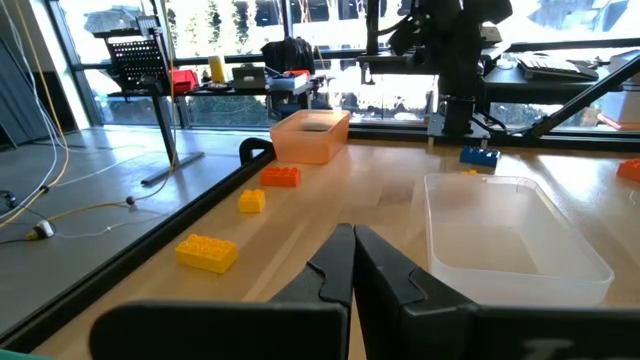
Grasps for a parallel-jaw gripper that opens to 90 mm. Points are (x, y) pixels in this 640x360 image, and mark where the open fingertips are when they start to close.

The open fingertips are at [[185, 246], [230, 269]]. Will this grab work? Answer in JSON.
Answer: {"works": true}

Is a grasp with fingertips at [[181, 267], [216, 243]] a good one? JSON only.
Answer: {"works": true}

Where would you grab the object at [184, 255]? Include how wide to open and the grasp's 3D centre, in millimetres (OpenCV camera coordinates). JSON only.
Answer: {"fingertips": [[187, 276], [234, 241]], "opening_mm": 73, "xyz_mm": [-128, 86, 376]}

